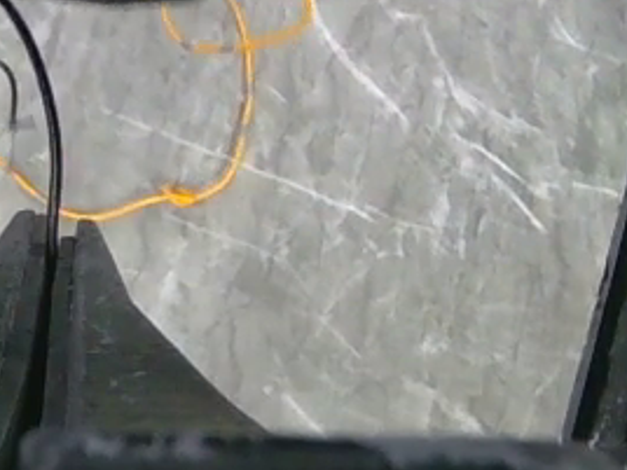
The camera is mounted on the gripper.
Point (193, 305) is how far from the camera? 292 mm.
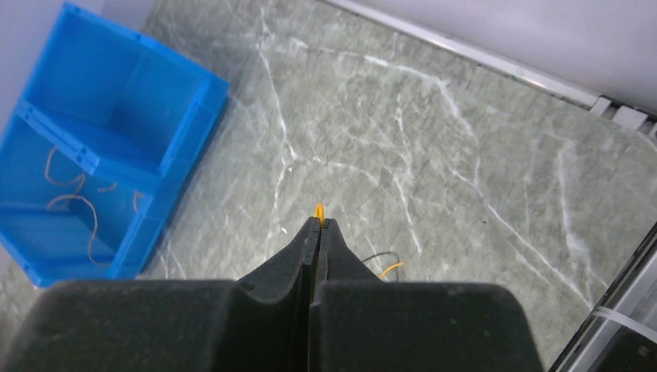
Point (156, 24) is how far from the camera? 536 mm.
